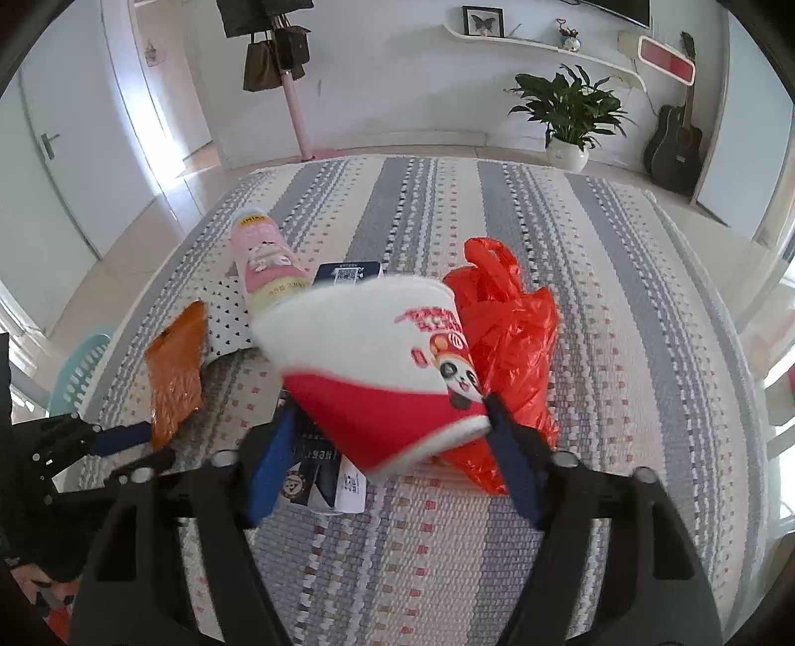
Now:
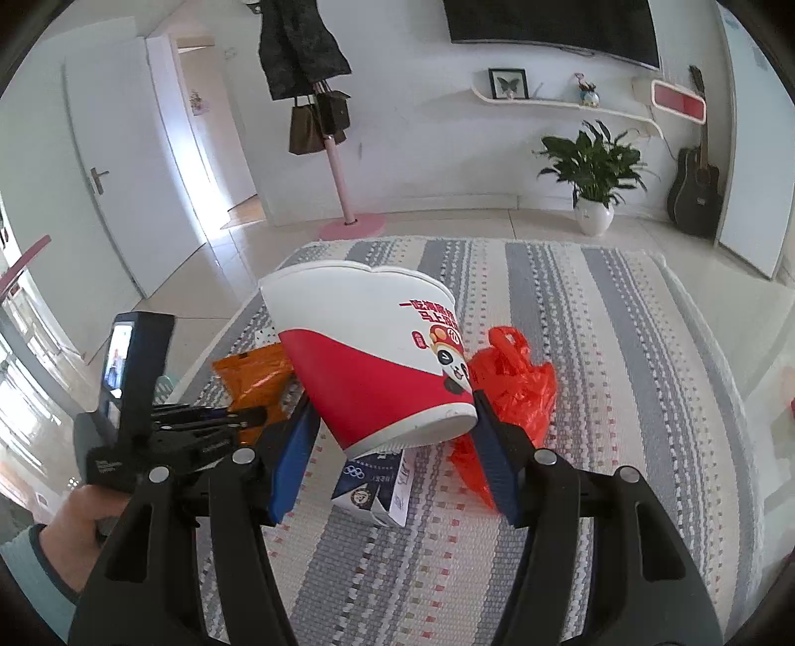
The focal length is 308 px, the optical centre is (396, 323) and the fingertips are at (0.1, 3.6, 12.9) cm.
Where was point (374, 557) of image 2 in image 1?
[326, 552]
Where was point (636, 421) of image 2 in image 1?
[646, 369]
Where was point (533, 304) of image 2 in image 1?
[514, 225]
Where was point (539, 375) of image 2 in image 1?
[538, 302]
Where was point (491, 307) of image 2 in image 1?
[462, 226]
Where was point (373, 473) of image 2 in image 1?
[309, 445]
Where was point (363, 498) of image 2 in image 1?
[295, 487]
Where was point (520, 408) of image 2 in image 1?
[517, 346]
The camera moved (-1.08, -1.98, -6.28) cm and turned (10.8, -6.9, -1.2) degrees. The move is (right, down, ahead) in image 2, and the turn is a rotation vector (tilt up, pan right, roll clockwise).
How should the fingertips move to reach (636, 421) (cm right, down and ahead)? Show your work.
Same point in image 1: (646, 369)
Lens distortion: large, but it mostly cancels out here
Without the rotation = (646, 369) rotated by (-10.8, 6.9, 1.2) degrees = (729, 447)
Parallax in x = 729 - 636 = 93 px
Pixels from centre = 729 - 396 = 333 px
Depth = (focal length × move right - pixels from centre × move ahead) / parallax = (308 × (-1.08) - 333 × (-6.28)) / 93 = (-332.64 - (-2091.24)) / 93 = 1758.6 / 93 = 18.9 cm
Right of the camera ≈ 20.1 cm
Down from the camera ≈ 8.3 cm
Offset = (right, down, depth) - fingertips = (20.1, 8.3, 18.9) - (0.1, 3.6, 12.9) = (20.0, 4.7, 6.0) cm
Is that point where the fingertips would close? no
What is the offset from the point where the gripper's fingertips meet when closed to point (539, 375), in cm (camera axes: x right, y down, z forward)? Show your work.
Same point in image 1: (538, 302)
Lens distortion: too large to triangulate
Estimated depth ≈ 20.2 cm
Right of the camera ≈ 10.3 cm
Down from the camera ≈ 3.8 cm
Offset = (right, down, depth) - fingertips = (10.3, 3.8, 20.2) - (0.1, 3.6, 12.9) = (10.2, 0.2, 7.3) cm
Is that point where the fingertips would close? no
